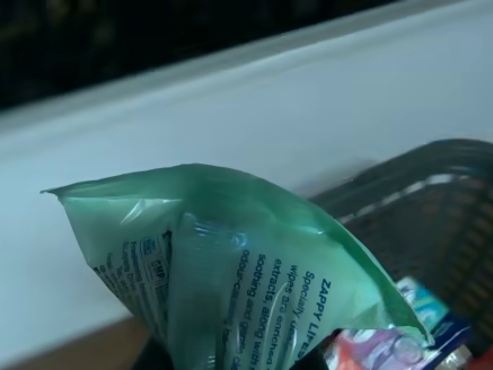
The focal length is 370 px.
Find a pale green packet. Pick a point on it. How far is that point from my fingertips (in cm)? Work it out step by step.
Where the fingertips would meet: at (207, 333), depth: about 9.5 cm
Pale green packet: at (227, 261), depth: about 7.5 cm
Forward = object depth - fingertip depth = 7.5 - 9.5 = -2.0 cm
Right of the fingertips: about 0.4 cm
Down from the fingertips: about -2.2 cm
Distance = sqrt(forward^2 + right^2 + down^2) = sqrt((-2.0)^2 + 0.4^2 + (-2.2)^2) = 3.0 cm
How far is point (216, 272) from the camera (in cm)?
7.4
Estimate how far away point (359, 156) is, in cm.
61.9
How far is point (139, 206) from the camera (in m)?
0.083
